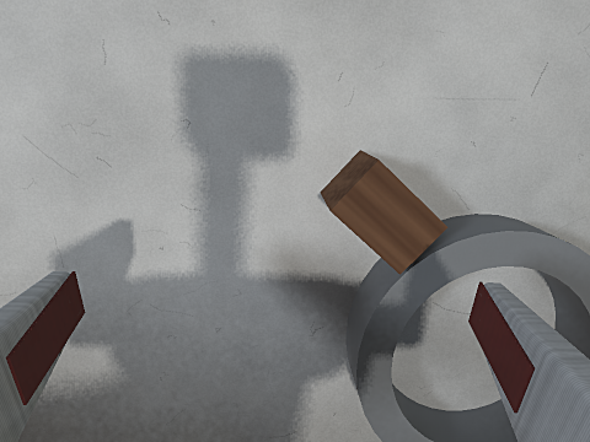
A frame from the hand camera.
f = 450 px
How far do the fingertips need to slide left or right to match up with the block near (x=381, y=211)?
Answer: 3.0 cm right.
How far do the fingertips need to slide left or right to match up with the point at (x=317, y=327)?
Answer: 1.2 cm right.
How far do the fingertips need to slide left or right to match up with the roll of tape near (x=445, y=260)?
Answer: 5.4 cm right.
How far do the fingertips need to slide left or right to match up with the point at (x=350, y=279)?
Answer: 2.5 cm right.
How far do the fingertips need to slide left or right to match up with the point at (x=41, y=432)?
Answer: 10.2 cm left.
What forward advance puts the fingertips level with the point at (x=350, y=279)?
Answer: Approximately 5.7 cm.
